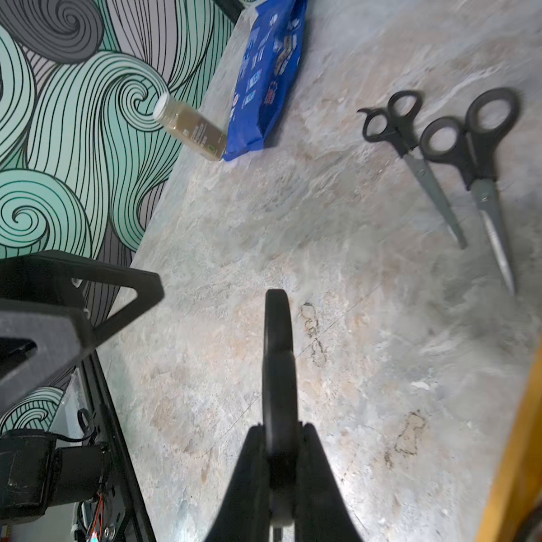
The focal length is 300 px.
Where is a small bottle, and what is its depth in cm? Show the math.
Location: (189, 127)
Endpoints: (181, 140), (199, 113)
Size in the image = sqrt((199 - 181)**2 + (140 - 113)**2) = 32 px
True size ~ 4.4 cm
Distance from the camera = focal length * true size / size in the image = 300 * 4.4 / 32 = 41.2 cm
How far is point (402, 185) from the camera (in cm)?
24.0
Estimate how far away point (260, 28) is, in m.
0.421
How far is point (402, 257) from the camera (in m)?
0.224
